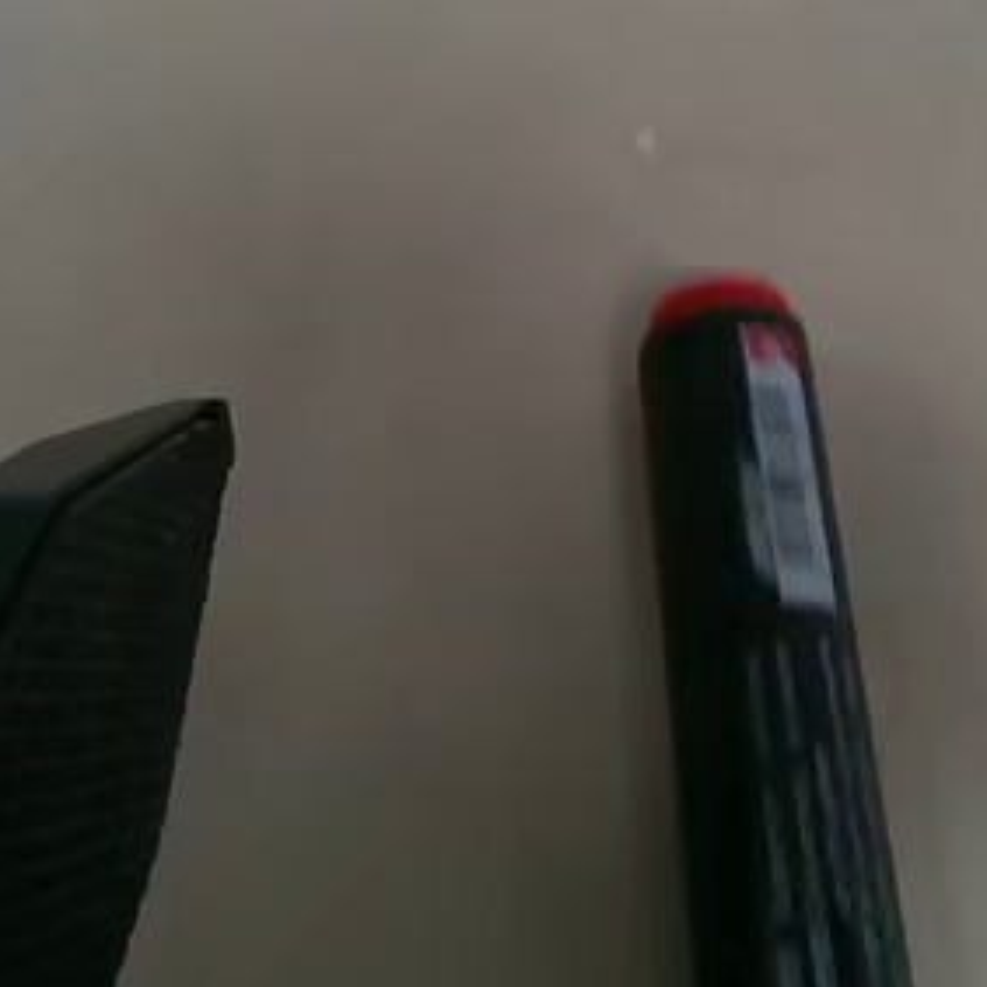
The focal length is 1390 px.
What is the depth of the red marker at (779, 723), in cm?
13.5
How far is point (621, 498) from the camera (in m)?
0.150
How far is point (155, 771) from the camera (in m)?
0.084
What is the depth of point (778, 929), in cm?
11.9
